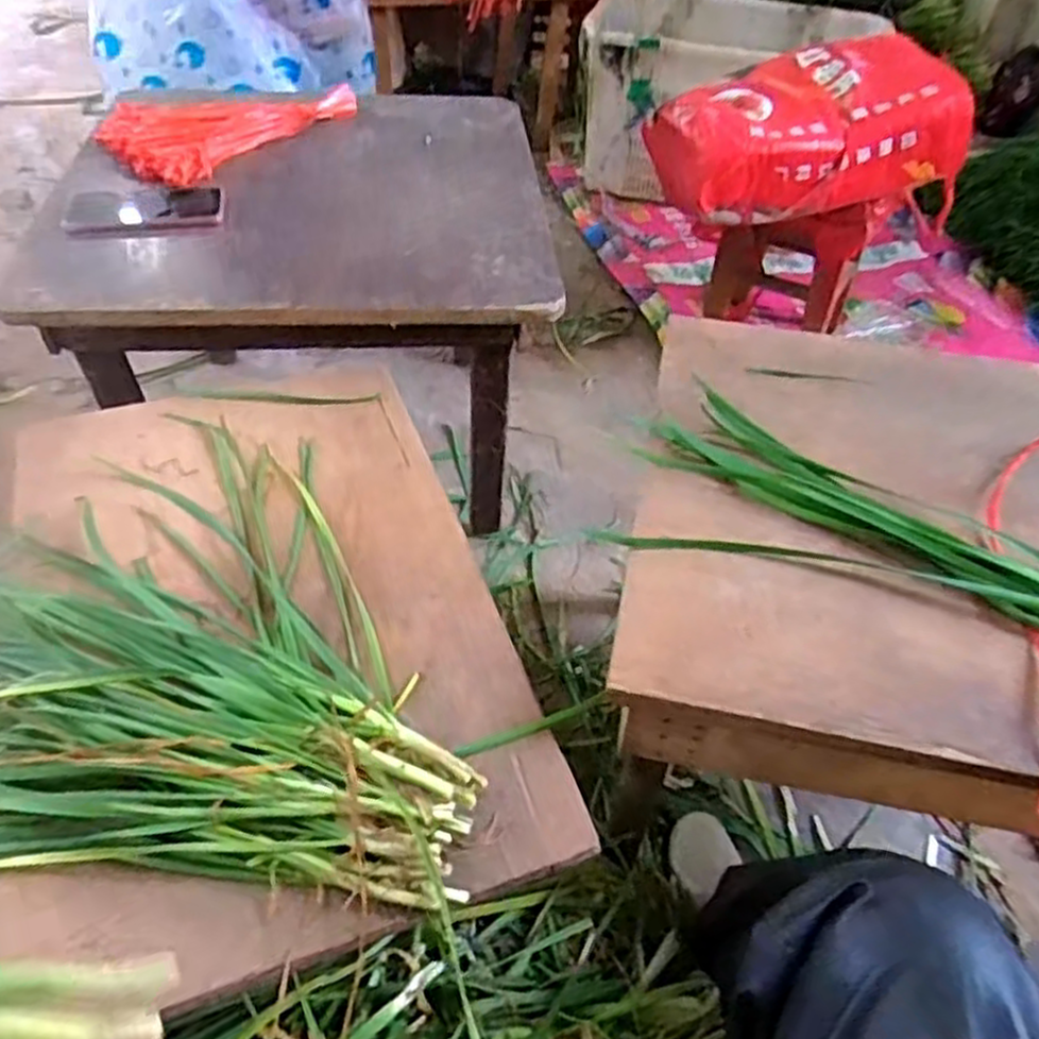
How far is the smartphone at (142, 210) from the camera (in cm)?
94.4
